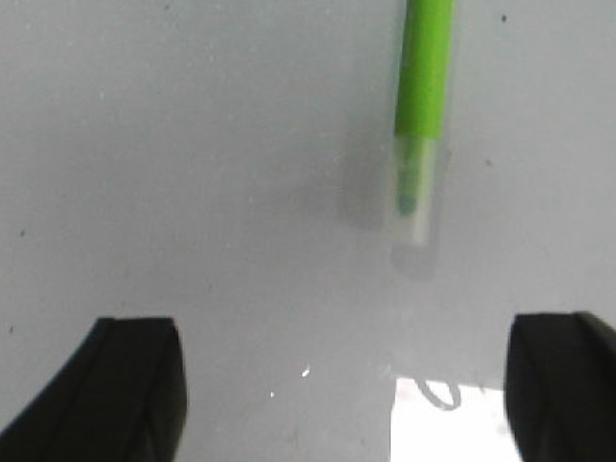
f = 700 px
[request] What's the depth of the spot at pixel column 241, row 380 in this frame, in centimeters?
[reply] about 24.9 centimeters
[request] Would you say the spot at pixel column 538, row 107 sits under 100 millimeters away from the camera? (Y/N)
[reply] N
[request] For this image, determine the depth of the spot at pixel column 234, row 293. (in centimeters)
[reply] about 24.9 centimeters
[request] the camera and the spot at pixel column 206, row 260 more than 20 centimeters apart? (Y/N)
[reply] Y
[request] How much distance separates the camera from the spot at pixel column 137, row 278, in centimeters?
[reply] about 25.0 centimeters
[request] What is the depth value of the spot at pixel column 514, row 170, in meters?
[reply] about 0.245 meters
